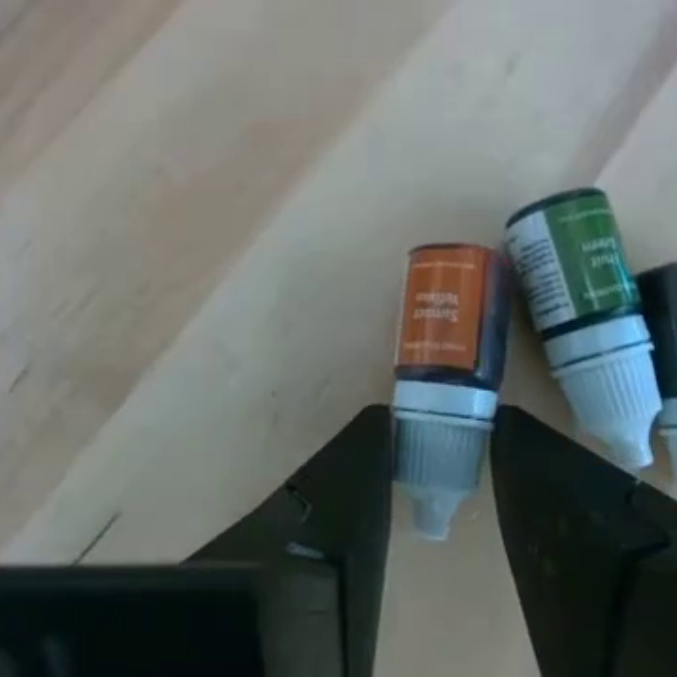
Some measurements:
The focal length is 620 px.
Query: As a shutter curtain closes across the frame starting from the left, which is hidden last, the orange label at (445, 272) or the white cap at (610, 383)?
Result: the white cap
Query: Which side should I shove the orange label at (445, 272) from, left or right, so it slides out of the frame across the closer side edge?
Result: left
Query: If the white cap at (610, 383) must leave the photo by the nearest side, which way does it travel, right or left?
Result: right
